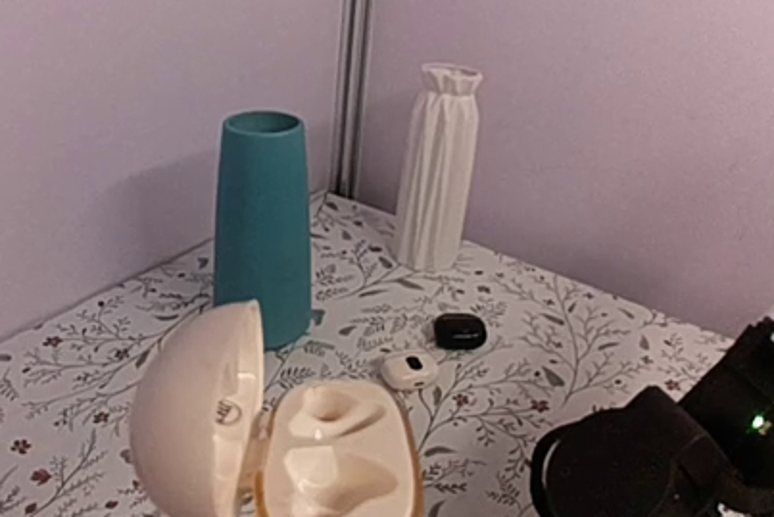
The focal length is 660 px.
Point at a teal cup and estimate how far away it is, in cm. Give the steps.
Position in the image: (262, 245)
Endpoints: (263, 112), (263, 321)
Size in the image = 321 − 112 = 209 px
Physical size ≈ 19.3 cm
Distance from the camera = focal length × physical size ÷ size in the image = 660 × 19.3 ÷ 209 = 60.9 cm
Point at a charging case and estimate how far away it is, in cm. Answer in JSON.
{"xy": [327, 466], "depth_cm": 8.2}
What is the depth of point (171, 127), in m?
0.70
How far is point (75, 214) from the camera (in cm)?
63.0
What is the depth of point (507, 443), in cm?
52.8
